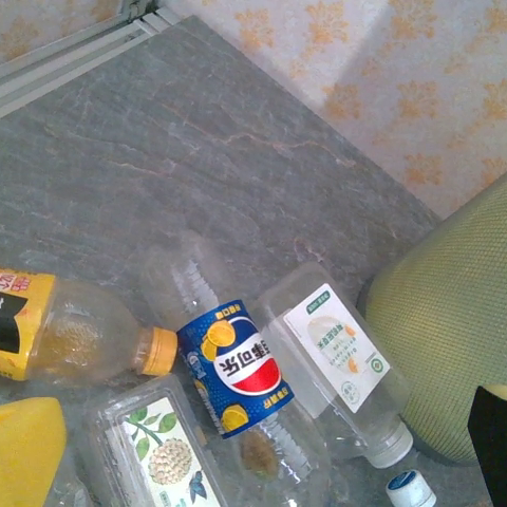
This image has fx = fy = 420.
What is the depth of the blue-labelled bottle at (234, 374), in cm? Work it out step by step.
Real size ≈ 5.3 cm
Edge pixels: (200, 393), (271, 356)
Size in pixels = √((271 - 200)² + (393 - 356)²) = 80 px
Distance from the camera = focal length × real size / size in pixels = 420 × 5.3 / 80 = 27.8 cm
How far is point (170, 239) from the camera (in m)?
0.358
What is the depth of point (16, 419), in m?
0.080
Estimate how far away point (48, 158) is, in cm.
33.8
